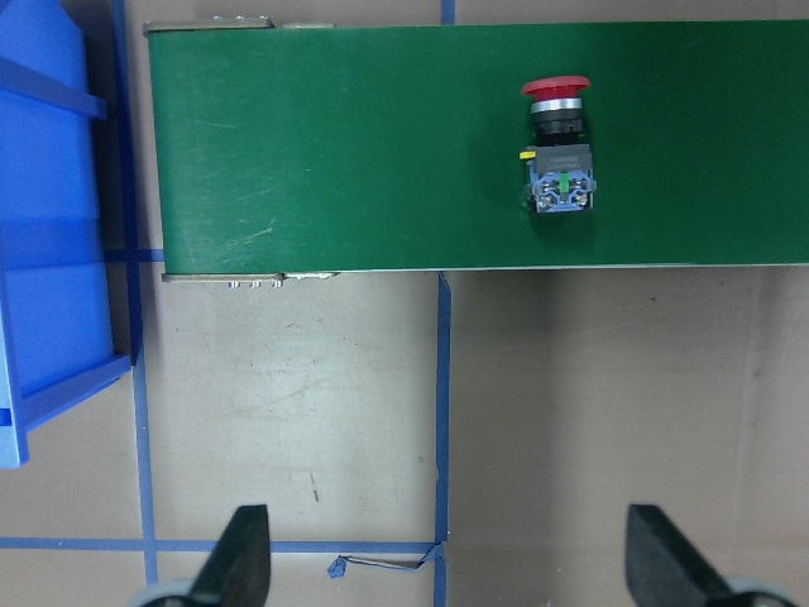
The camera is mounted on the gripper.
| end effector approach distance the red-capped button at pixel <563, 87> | 211 millimeters |
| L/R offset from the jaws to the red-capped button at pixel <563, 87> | 79 millimeters right |
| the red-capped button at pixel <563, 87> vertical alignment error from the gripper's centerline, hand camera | 165 millimeters up |
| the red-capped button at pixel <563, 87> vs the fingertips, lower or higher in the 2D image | higher |
